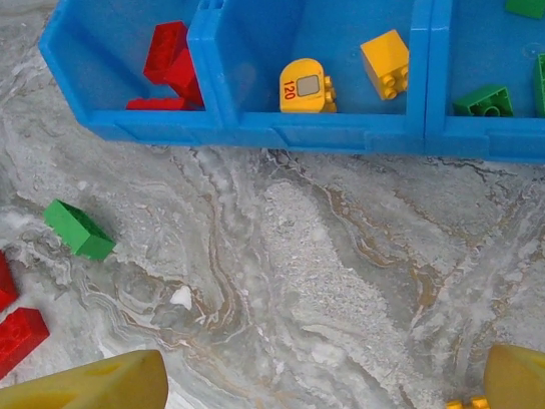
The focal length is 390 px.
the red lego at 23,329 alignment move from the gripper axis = 26 cm left; 16 cm down
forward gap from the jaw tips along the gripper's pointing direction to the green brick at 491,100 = 24 cm
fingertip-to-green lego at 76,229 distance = 33 cm
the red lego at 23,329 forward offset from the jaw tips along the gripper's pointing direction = 19 cm
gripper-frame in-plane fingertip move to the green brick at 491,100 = 13 cm right; 3 cm up
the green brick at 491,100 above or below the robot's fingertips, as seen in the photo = above
